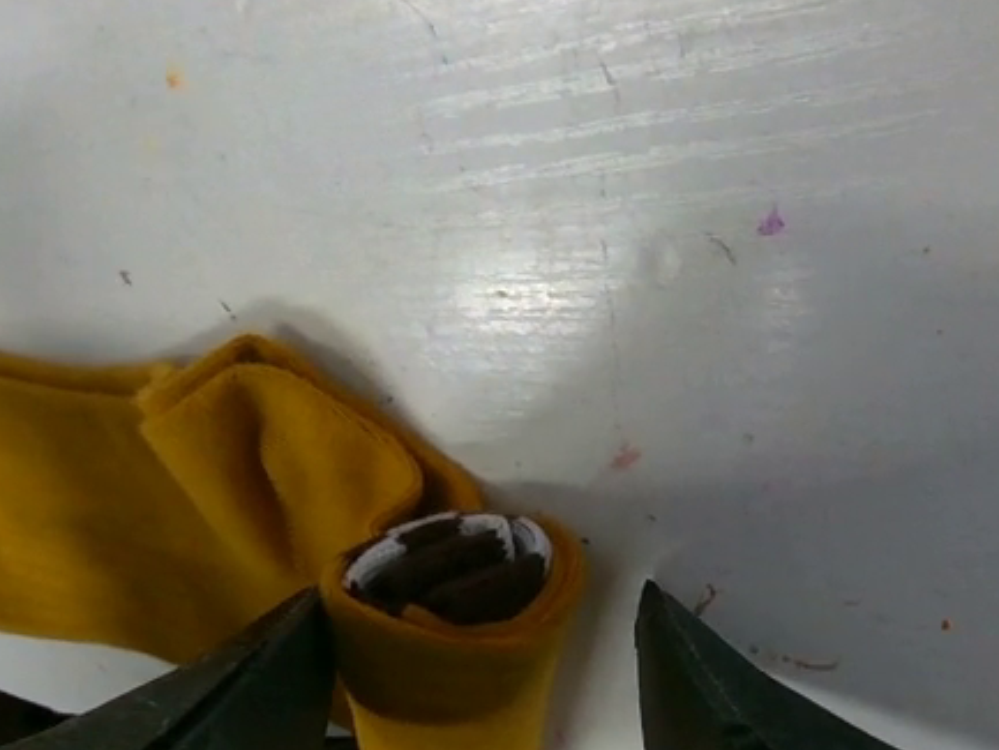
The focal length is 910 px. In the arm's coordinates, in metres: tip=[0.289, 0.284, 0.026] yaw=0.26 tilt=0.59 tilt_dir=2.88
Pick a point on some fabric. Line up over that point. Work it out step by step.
Fabric: at (137, 506)
Where the gripper would land: (484, 612)
Offset right in the picture ≈ -0.094 m
Offset up in the picture ≈ -0.013 m (as if seen from straight overhead; perspective puts the point's pixel above the landing spot)
Picture right, in the arm's axes = (cos(yaw), sin(yaw)) = (cos(0.26), sin(0.26)) = (0.966, 0.257)
Picture up, in the arm's axes = (-sin(yaw), cos(yaw)) = (-0.257, 0.966)
Move = offset right × picture right + offset up × picture up = -0.094 × (0.966, 0.257) + (-0.013) × (-0.257, 0.966) = (-0.087, -0.037) m
New position = tip + move = (0.289, 0.284) + (-0.087, -0.037) = (0.202, 0.247) m
Length of the move = √((-0.087)² + (-0.037)²) = 0.095 m
Lined up to begin with (within 0.02 m)? 0.095 ≥ 0.02, so no
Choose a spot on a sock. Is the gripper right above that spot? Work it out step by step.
Sock: at (448, 610)
Where the gripper would land: (484, 612)
Offset right in the picture ≈ -0.001 m
Offset up in the picture ≈ 0.007 m
Picture right, in the arm's axes = (cos(yaw), sin(yaw)) = (cos(0.26), sin(0.26)) = (0.966, 0.257)
Picture up, in the arm's axes = (-sin(yaw), cos(yaw)) = (-0.257, 0.966)
Move = offset right × picture right + offset up × picture up = -0.001 × (0.966, 0.257) + 0.007 × (-0.257, 0.966) = (-0.003, 0.007) m
New position = tip + move = (0.289, 0.284) + (-0.003, 0.007) = (0.286, 0.291) m
Length of the move = √((-0.003)² + 0.007²) = 0.008 m
Lined up (within 0.02 m)? 0.008 < 0.02, so yes
